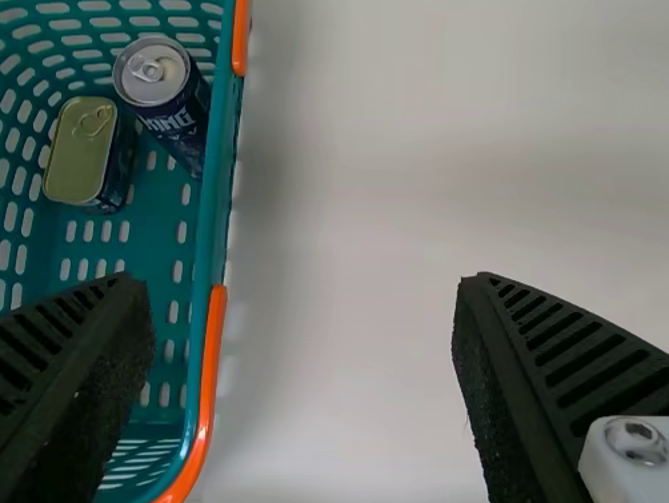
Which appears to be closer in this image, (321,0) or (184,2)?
(321,0)

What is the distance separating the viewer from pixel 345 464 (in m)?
0.306

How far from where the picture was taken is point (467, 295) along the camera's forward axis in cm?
10.9

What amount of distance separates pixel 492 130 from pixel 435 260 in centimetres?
9.7

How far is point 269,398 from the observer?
317 millimetres

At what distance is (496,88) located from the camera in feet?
1.143

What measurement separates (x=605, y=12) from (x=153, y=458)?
17.50 inches

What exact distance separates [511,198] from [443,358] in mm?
111

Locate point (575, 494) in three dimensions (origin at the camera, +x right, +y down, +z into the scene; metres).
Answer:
(0.031, 0.031, 0.067)

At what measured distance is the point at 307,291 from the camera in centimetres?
32.9

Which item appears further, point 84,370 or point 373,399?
point 373,399

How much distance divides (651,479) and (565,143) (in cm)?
31.5

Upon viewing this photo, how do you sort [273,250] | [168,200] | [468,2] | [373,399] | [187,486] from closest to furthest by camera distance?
[187,486], [373,399], [273,250], [468,2], [168,200]

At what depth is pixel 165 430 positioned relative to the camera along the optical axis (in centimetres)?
43.5

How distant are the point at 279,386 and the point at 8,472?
256 millimetres

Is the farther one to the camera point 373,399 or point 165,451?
point 165,451

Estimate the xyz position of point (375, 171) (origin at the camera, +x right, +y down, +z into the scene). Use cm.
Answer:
(2.7, -5.3, 34.2)

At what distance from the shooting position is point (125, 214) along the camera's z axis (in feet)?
1.625

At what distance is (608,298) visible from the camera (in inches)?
12.40

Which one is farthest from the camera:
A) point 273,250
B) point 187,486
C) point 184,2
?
point 184,2

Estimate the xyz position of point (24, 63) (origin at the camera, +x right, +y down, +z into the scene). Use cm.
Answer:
(-27.1, -16.4, 44.8)

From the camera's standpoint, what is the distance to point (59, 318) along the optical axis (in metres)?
0.097

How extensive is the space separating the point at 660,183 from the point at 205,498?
0.342 m
